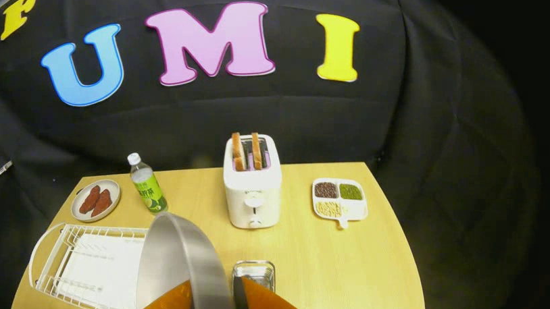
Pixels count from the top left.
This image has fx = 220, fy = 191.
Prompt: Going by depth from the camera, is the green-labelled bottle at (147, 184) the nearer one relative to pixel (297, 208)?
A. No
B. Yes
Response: B. Yes

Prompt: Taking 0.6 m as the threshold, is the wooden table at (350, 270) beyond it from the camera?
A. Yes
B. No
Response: B. No

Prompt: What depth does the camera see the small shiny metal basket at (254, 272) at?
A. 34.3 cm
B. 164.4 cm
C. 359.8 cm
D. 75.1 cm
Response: A. 34.3 cm

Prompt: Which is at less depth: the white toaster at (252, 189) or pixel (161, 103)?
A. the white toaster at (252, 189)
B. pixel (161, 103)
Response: A. the white toaster at (252, 189)

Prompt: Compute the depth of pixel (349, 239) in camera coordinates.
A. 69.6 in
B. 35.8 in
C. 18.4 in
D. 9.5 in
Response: C. 18.4 in

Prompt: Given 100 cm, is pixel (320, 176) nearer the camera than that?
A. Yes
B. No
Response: A. Yes

